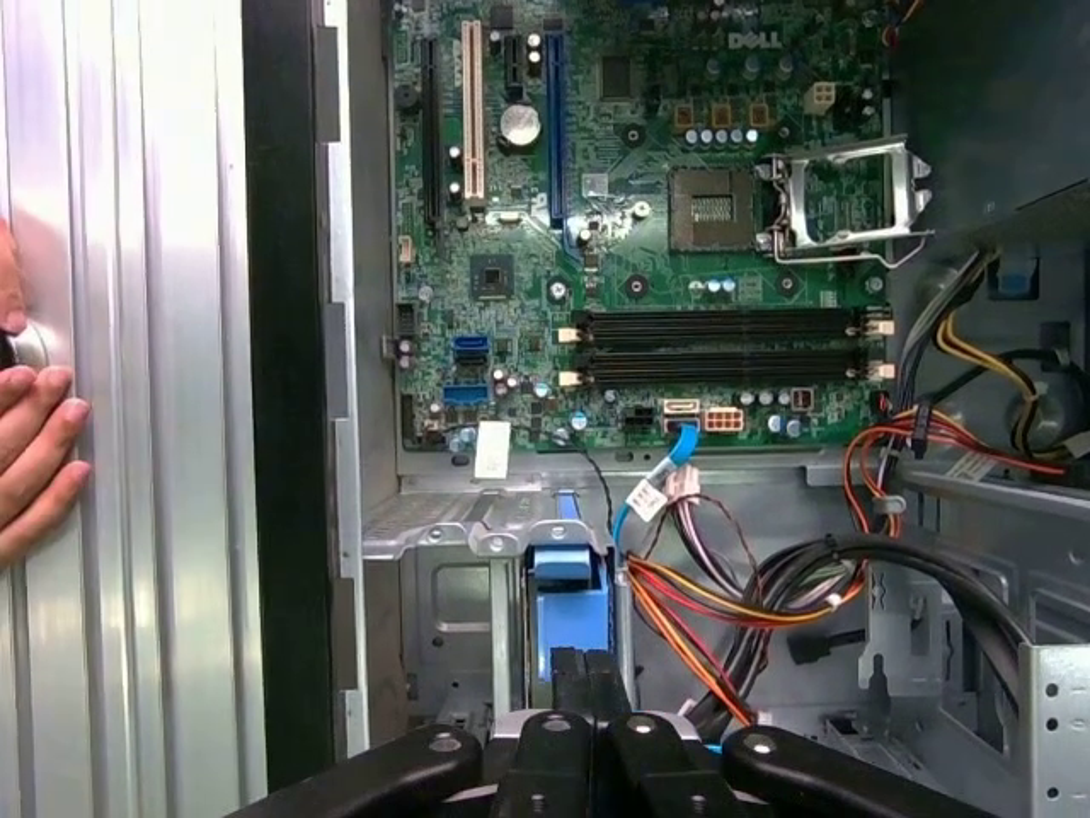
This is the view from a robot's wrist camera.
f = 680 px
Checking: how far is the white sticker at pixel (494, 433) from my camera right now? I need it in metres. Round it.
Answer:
0.28m.
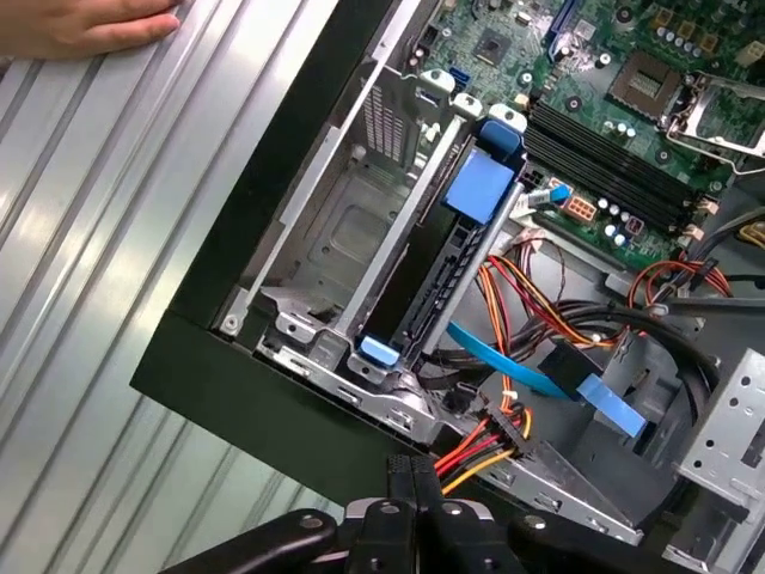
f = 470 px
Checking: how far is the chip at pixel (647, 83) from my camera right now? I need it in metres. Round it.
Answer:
0.34m.
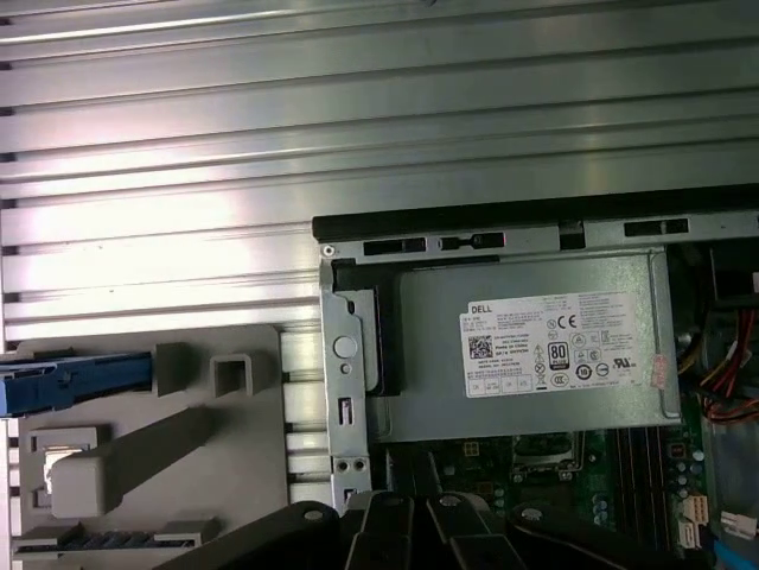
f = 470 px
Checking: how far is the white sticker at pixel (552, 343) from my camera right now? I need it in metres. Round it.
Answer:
0.21m.
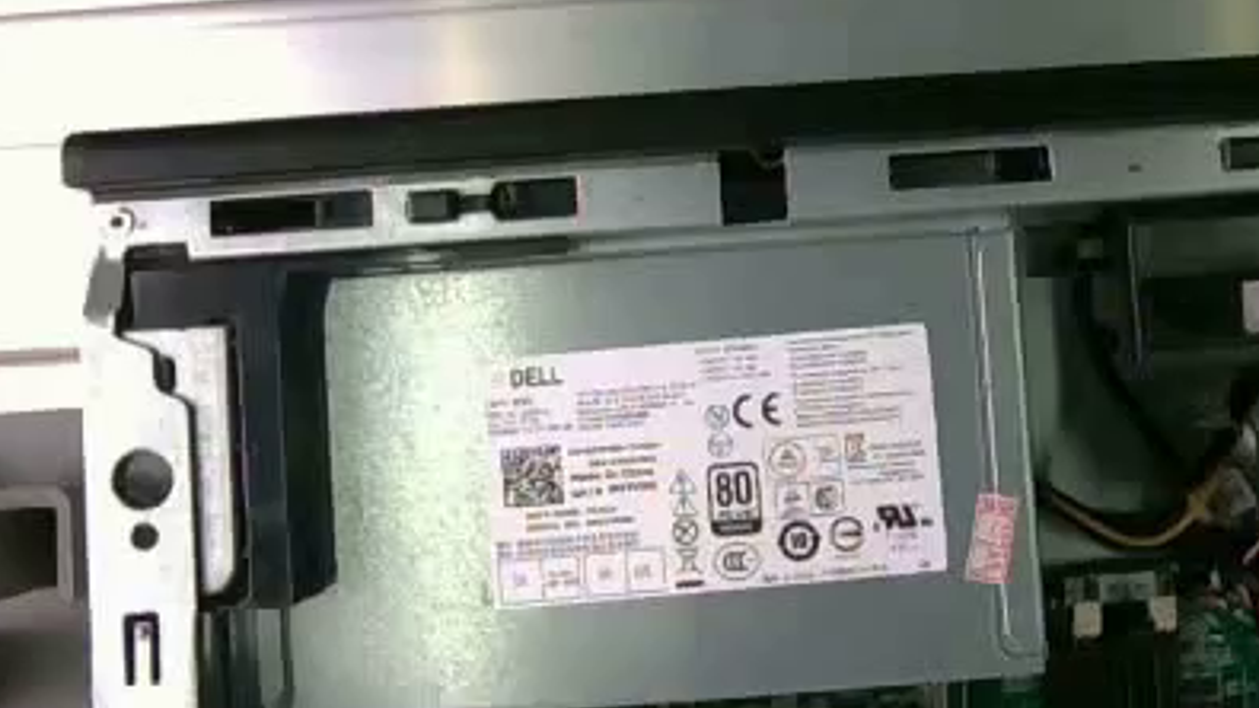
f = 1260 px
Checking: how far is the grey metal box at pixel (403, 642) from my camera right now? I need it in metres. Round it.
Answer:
0.21m.
